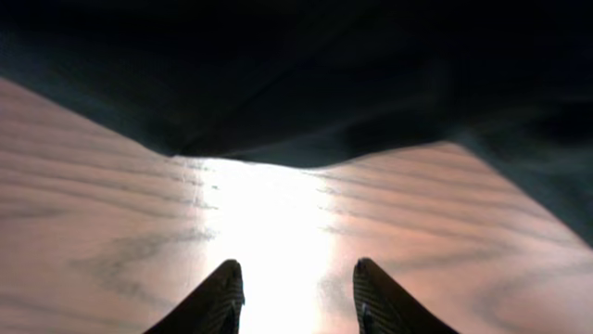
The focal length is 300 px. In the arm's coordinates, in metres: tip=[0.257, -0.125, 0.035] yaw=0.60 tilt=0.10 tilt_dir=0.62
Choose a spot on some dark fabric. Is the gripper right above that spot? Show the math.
Dark fabric: pixel (293, 83)
Going straight down, the gripper lands at: (285, 195)
Offset right in the image ≈ 0.004 m
Offset up in the image ≈ 0.050 m
Image right, in the arm's axes = (cos(yaw), sin(yaw)) = (cos(0.60), sin(0.60)) = (0.825, 0.565)
Image up, in the arm's axes = (-sin(yaw), cos(yaw)) = (-0.565, 0.825)
Move = offset right · image right + offset up · image up = 0.004 · (0.825, 0.565) + 0.050 · (-0.565, 0.825) = (-0.025, 0.044) m
Target = tip + move = (0.257, -0.125) + (-0.025, 0.044) = (0.232, -0.081) m
Length of the move = √((-0.025)² + 0.044²) = 0.051 m
Lined up (within 0.02 m)? 0.051 ≥ 0.02, so no
